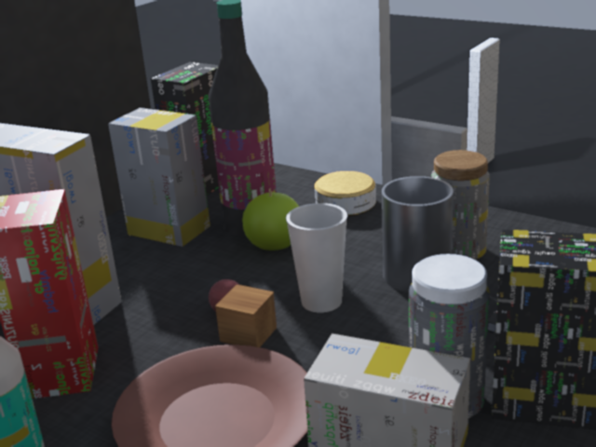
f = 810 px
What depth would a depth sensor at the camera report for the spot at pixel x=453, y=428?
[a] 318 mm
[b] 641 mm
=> b
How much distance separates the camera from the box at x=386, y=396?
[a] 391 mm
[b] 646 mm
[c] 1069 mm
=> b
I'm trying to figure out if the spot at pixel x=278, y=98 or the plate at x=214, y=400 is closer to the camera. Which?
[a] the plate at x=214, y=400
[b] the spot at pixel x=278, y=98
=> a
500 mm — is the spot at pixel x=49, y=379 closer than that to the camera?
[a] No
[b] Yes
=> a
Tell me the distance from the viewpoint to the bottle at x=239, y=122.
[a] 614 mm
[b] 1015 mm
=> b
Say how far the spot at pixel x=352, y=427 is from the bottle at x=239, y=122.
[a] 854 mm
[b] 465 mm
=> b
